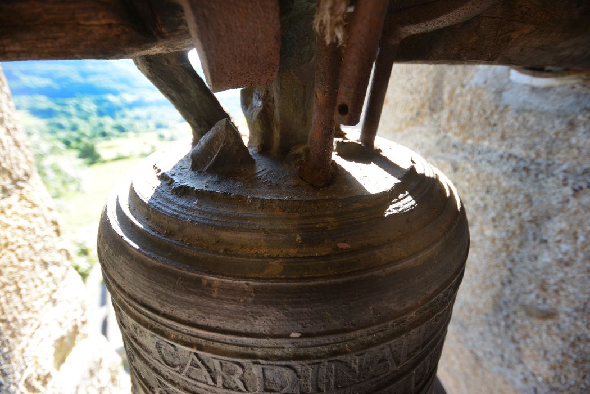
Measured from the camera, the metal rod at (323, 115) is 0.444 m away.
